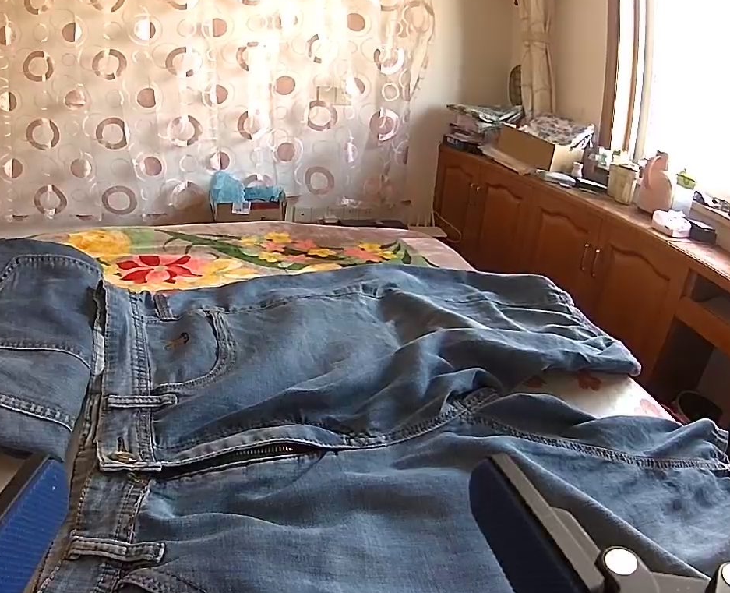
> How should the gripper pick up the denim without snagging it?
Pinch a loose fold of fabric away from the zipper and button, then lift slowly.
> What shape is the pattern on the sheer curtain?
The curtain is patterned with circles and rings.
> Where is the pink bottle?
The pink bottle is on top of the wooden cabinet by the window.
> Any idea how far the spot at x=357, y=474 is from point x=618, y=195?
about 1.75 m
